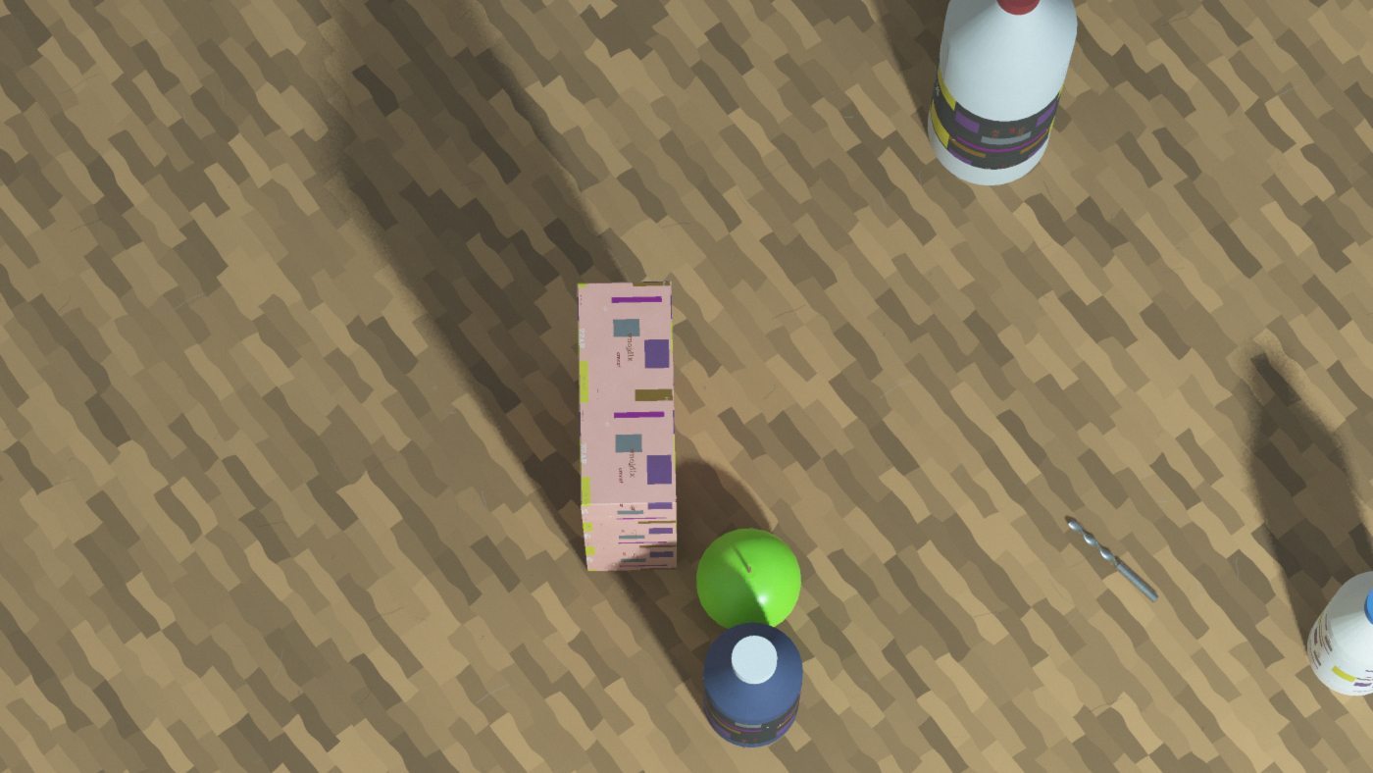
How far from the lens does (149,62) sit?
3.23 meters

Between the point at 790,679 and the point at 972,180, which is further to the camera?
the point at 972,180

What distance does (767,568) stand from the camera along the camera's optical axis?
10.098 ft

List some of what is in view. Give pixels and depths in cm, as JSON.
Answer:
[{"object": "box", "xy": [627, 425], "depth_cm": 294.7}, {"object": "bottle", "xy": [752, 685], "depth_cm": 298.1}]

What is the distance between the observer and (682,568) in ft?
10.32

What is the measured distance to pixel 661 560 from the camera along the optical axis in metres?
3.11

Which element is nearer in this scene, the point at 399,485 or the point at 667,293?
the point at 667,293

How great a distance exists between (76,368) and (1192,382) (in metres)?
0.79

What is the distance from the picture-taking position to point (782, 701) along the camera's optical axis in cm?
300.1

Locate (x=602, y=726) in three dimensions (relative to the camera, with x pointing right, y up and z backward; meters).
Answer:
(-0.058, -0.236, -3.118)

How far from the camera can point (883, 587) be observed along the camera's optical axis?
314.1 centimetres

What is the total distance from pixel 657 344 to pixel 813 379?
0.24 meters

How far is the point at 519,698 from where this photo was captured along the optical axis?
10.244ft

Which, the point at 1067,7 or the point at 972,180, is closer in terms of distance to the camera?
the point at 1067,7

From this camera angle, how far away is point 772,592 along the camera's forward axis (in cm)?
307.8

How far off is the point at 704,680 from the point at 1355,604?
439 mm

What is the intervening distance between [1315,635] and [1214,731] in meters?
0.10

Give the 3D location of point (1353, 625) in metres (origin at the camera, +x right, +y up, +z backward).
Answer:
(0.446, -0.160, -3.000)
